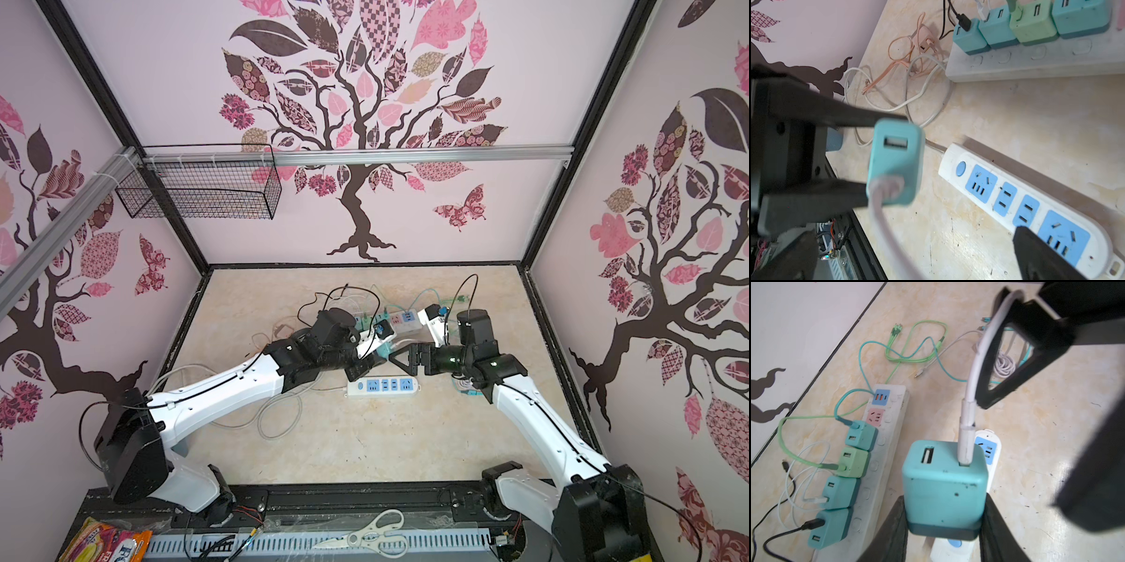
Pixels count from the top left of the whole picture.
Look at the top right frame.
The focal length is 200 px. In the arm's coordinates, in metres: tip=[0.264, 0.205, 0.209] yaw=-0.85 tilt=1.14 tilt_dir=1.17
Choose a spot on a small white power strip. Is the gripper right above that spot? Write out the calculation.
Small white power strip: at (1026, 202)
Where the gripper would land: (1038, 238)
Offset right in the picture ≈ 0.004 m
Offset up in the picture ≈ 0.032 m
Picture right, in the arm's axes = (cos(yaw), sin(yaw)) = (cos(-0.85), sin(-0.85)) = (0.660, -0.751)
Picture up, in the arm's axes = (-sin(yaw), cos(yaw)) = (0.751, 0.660)
Move = offset right × picture right + offset up × picture up = 0.004 × (0.660, -0.751) + 0.032 × (0.751, 0.660) = (0.027, 0.018) m
New position = tip + move = (0.264, 0.205) + (0.027, 0.018) = (0.291, 0.223) m
Length of the move = √(0.027² + 0.018²) = 0.032 m
Lined up (within 0.02 m)? 0.032 ≥ 0.02, so no
